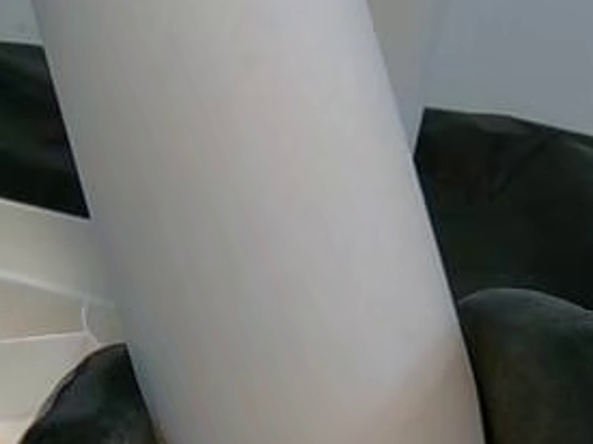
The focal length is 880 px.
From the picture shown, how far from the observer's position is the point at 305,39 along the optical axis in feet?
0.246

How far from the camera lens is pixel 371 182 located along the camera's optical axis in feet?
0.254

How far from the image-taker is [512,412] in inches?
2.90

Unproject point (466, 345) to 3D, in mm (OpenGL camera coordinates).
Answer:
(16, -12, -83)

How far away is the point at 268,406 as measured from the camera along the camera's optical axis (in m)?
0.073

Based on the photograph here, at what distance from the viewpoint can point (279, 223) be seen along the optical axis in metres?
0.073

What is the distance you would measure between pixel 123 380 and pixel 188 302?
13 mm

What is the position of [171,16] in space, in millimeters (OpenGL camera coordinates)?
(-10, 17, -72)

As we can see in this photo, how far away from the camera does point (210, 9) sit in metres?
0.072

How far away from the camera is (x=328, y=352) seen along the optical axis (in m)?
0.073

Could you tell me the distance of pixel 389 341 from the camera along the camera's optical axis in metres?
0.074

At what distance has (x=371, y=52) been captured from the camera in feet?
0.272

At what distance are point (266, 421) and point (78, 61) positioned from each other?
1.38 inches

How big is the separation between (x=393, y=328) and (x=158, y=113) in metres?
0.027

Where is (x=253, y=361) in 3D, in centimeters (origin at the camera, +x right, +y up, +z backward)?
(-0.4, -1.2, -7.3)
